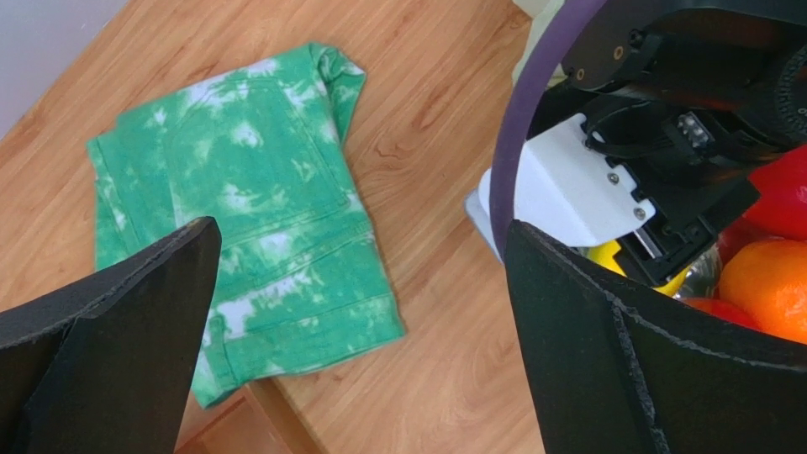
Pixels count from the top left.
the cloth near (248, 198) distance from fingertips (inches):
14.1
